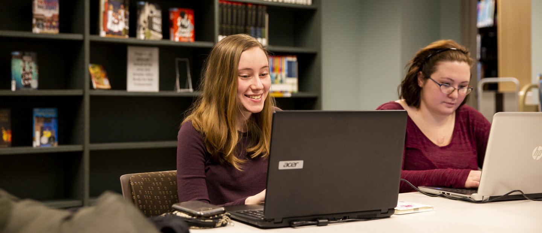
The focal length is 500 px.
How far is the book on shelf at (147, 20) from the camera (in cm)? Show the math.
Opposite edges: (147, 1), (147, 39)
True span ≈ 24.6 cm
Apparent span = 39 - 1 = 38 px
Depth = focal length * true span / apparent span = 500 * 24.6 / 38 = 323.7 cm
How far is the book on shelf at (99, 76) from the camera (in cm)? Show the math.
Opposite edges: (96, 64), (102, 89)
True span ≈ 16.3 cm
Apparent span = sqrt((102 - 96)^2 + (89 - 64)^2) = 26 px
Depth = focal length * true span / apparent span = 500 * 16.3 / 26 = 313.5 cm
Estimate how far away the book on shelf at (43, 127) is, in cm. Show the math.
Opposite edges: (45, 107), (45, 147)
True span ≈ 23.5 cm
Apparent span = 147 - 107 = 40 px
Depth = focal length * true span / apparent span = 500 * 23.5 / 40 = 293.8 cm
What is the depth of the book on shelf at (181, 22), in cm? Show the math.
Opposite edges: (181, 7), (181, 42)
True span ≈ 22.7 cm
Apparent span = 42 - 7 = 35 px
Depth = focal length * true span / apparent span = 500 * 22.7 / 35 = 324.3 cm
